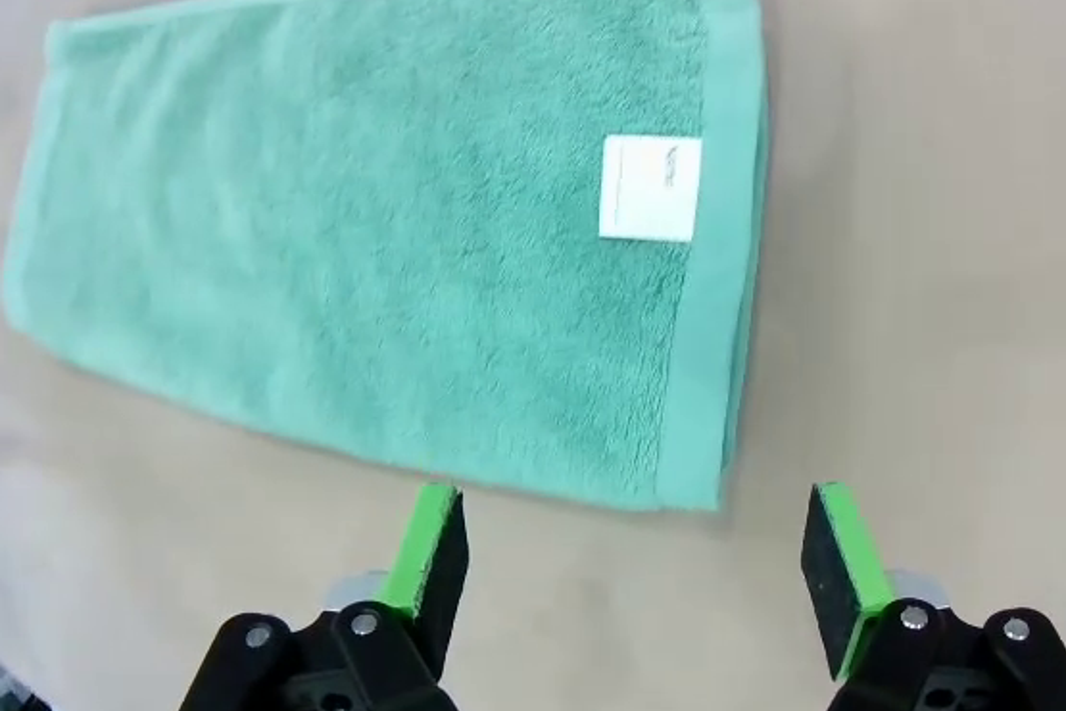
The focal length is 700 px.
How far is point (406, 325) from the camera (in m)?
0.24
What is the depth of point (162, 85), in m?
0.25
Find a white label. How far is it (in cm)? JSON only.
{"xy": [654, 191], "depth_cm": 21.7}
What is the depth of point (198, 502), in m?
0.28
